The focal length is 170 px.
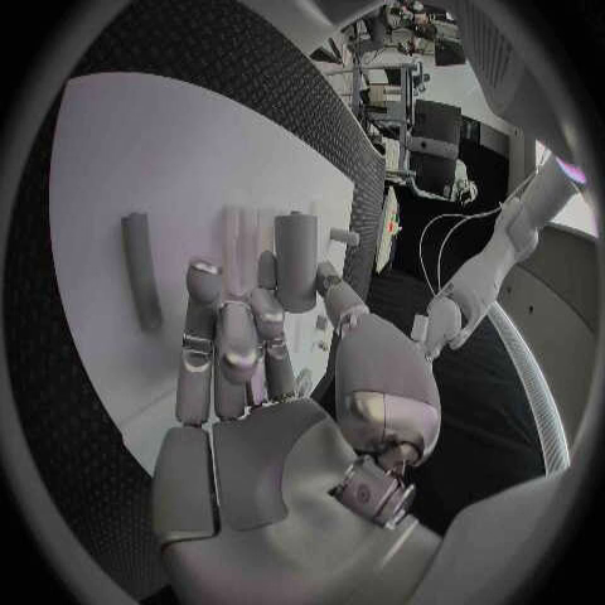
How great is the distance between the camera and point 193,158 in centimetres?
7.7

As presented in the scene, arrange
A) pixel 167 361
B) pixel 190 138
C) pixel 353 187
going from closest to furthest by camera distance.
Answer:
pixel 190 138 < pixel 167 361 < pixel 353 187

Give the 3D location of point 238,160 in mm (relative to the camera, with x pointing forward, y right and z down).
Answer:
(103, -44, -83)

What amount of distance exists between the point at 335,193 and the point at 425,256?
254.3 centimetres

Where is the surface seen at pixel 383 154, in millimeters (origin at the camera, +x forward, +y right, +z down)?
(418, 272, -375)

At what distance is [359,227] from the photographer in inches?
15.14

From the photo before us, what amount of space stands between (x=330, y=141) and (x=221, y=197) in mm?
186

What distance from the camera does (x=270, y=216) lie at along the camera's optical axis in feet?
0.47

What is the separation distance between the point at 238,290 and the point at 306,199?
0.376ft

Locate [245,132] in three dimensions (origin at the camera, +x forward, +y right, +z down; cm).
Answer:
(9.9, -4.0, -10.1)

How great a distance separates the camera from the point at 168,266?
0.08 m

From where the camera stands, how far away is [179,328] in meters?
0.10

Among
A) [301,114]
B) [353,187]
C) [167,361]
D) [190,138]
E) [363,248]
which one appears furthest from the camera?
[363,248]

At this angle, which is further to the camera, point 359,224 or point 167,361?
point 359,224

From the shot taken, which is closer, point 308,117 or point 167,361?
point 167,361

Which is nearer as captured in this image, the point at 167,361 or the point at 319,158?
the point at 167,361

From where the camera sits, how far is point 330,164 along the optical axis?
0.20m

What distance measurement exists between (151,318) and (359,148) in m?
0.40

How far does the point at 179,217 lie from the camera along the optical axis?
0.270ft

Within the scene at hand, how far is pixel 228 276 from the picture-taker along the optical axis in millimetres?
124

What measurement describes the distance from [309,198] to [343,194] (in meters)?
0.11

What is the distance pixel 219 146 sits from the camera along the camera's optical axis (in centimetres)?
8.8

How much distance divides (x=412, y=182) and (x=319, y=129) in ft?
3.50
